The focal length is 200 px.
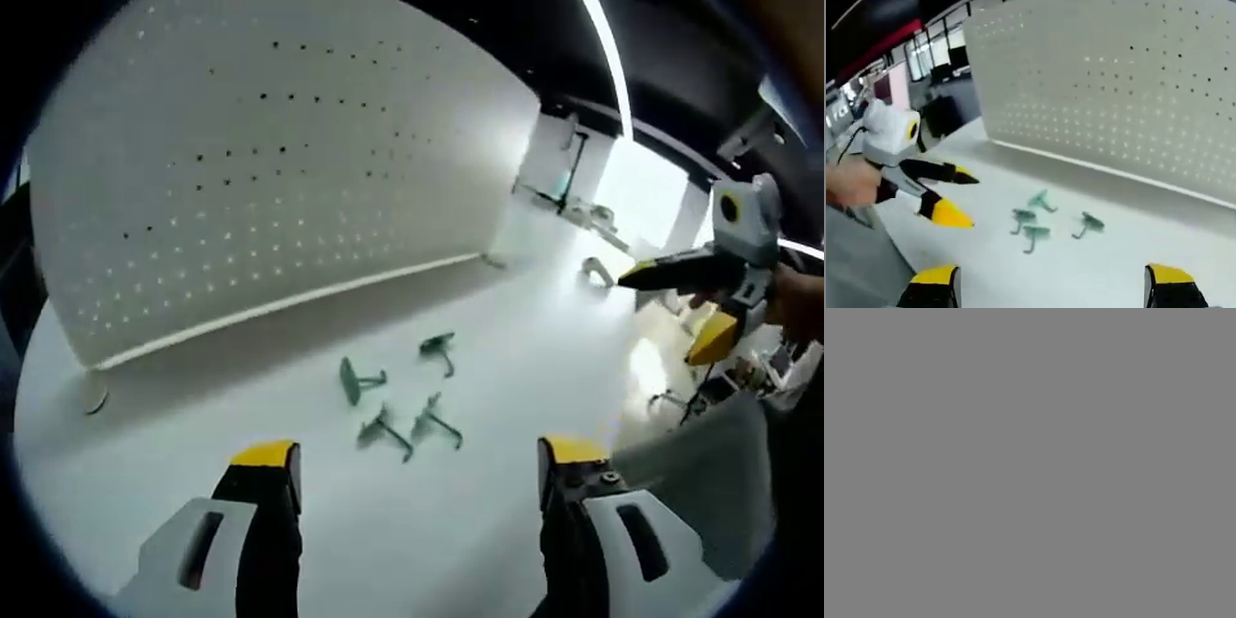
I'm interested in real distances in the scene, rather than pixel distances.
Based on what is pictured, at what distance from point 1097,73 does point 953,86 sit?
253.6cm

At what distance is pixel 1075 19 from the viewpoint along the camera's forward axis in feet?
0.904

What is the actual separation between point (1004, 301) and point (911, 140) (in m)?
0.253

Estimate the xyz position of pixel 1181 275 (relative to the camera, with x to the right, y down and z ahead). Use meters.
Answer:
(0.072, 0.058, 0.062)

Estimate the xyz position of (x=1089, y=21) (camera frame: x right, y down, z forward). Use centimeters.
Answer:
(8.7, -22.2, 26.4)

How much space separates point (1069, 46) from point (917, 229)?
45.9 centimetres

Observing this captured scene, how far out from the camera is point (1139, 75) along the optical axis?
0.266 m

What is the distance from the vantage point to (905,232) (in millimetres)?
344

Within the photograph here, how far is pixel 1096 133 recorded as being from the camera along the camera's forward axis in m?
0.375

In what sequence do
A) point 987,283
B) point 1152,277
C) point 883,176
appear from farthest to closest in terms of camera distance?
point 987,283
point 883,176
point 1152,277

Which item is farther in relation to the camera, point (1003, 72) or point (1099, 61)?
point (1003, 72)

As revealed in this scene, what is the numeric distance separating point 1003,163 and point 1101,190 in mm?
246

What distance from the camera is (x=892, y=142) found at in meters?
0.198

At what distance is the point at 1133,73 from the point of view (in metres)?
0.271

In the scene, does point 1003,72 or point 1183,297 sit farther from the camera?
point 1003,72

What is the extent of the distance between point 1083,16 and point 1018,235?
0.380m

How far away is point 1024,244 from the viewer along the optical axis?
0.953 feet

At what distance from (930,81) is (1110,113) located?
10.125ft

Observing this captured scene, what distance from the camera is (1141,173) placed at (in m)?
0.354

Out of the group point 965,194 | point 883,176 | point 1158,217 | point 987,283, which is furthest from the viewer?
point 965,194

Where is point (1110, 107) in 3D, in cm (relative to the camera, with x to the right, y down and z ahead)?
(13.9, -8.6, 32.8)

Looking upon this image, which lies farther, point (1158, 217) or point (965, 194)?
point (965, 194)

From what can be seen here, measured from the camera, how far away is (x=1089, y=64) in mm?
308
